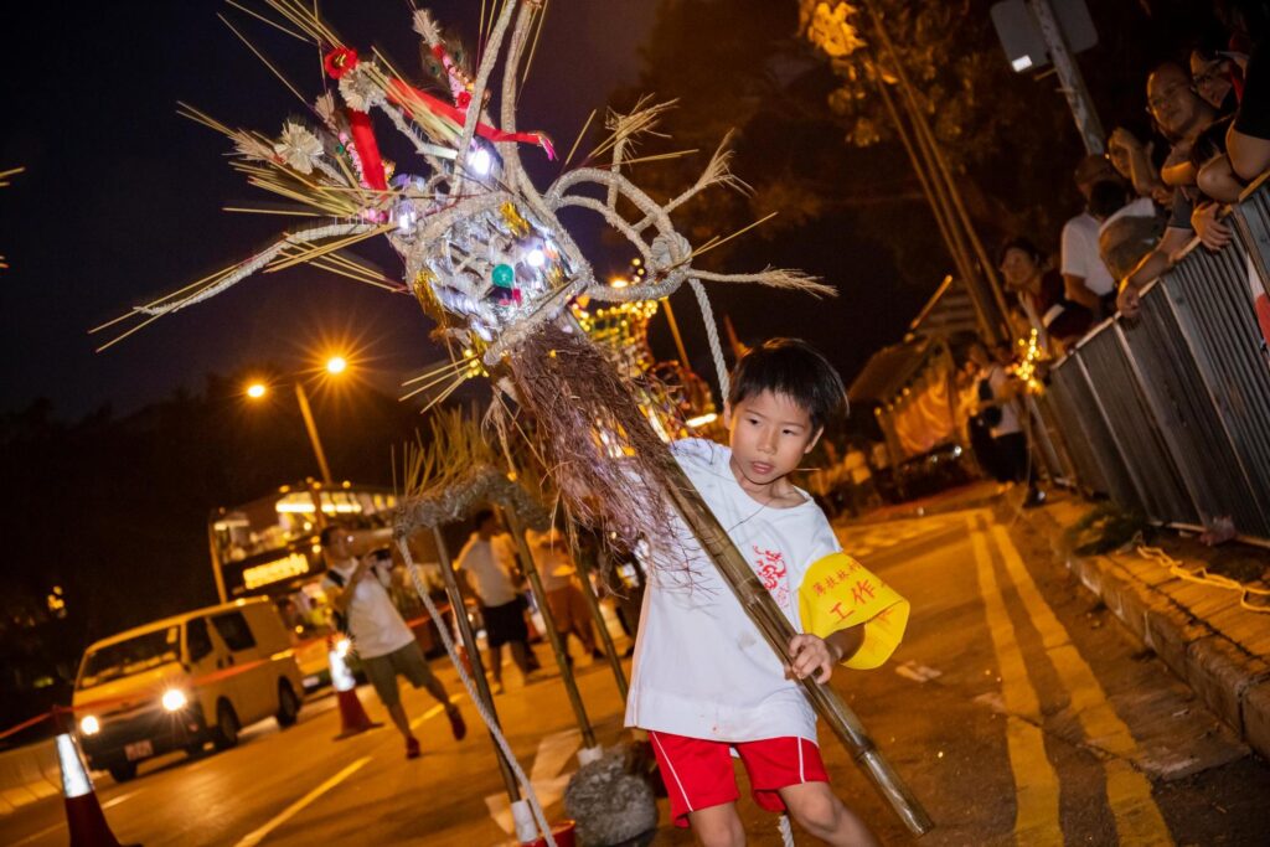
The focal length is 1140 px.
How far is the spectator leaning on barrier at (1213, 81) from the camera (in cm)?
536.7
